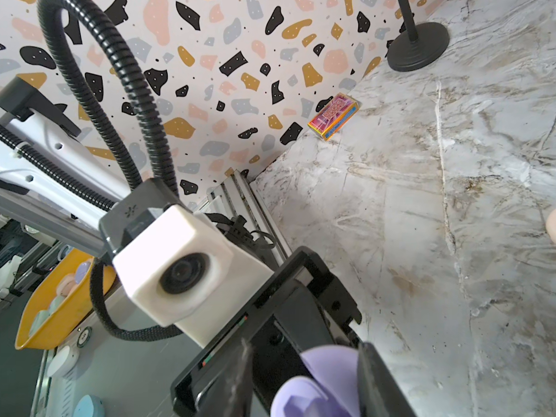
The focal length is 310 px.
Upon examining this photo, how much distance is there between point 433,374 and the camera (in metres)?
0.315

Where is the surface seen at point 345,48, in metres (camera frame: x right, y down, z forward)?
(0.149, -0.328, 0.643)

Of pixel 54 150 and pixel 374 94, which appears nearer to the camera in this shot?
pixel 54 150

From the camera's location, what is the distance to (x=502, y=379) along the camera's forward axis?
11.08 inches

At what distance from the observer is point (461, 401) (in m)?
0.293

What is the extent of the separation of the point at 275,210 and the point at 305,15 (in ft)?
1.192

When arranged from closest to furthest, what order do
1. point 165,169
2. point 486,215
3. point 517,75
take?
point 165,169 < point 486,215 < point 517,75

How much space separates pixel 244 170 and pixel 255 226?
18.2 cm

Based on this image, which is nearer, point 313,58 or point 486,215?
point 486,215

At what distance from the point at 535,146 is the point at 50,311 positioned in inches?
37.94

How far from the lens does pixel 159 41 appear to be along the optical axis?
532mm

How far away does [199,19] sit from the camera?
53.3 centimetres

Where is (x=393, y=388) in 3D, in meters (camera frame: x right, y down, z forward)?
(0.028, 0.040, 0.075)

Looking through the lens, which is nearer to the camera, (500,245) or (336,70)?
(500,245)

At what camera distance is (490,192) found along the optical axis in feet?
1.191

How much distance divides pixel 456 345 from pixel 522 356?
57mm

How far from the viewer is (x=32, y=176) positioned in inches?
11.38

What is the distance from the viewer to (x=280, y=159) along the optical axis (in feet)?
2.095

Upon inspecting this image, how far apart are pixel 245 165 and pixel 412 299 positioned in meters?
0.463

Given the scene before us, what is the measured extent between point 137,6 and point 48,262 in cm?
83.1

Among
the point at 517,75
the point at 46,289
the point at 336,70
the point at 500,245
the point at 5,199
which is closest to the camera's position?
the point at 500,245

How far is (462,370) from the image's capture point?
0.302 m

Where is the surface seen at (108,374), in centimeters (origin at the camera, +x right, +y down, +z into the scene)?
(-29.7, 27.3, 60.4)
